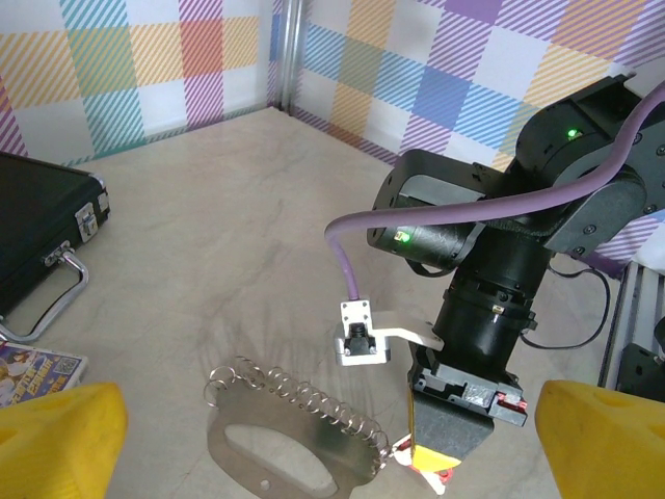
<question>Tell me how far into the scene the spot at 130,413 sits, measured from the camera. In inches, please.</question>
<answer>13.2 in.</answer>
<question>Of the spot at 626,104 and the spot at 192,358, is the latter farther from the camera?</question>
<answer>Yes.</answer>
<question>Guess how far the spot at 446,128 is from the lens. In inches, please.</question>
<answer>29.4 in.</answer>
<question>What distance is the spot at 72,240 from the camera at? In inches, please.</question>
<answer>17.1 in.</answer>
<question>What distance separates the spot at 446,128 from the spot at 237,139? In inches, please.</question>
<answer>15.0 in.</answer>
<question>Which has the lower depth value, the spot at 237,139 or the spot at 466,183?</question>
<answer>The spot at 466,183.</answer>
